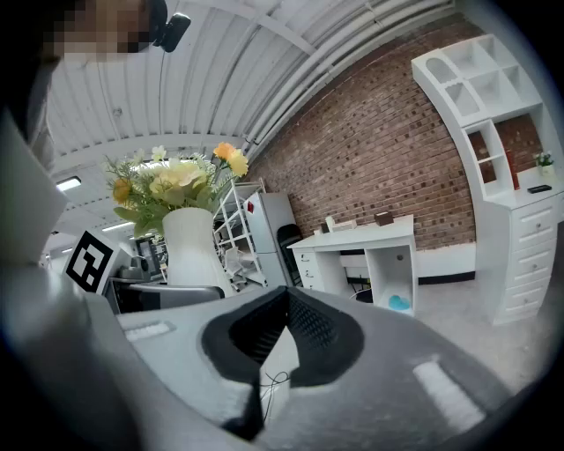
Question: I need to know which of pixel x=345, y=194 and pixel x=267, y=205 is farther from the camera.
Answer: Farther: pixel x=267, y=205

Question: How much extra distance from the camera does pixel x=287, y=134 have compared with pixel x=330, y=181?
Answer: Around 1.1 feet deeper.

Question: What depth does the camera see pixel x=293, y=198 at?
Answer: The depth is 7.1 feet.

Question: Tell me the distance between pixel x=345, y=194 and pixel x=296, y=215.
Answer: The distance is about 3.0 feet.

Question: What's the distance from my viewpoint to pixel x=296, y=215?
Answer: 7.3 feet or so.

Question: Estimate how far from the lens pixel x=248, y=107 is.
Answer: I'd say 5.7 feet.

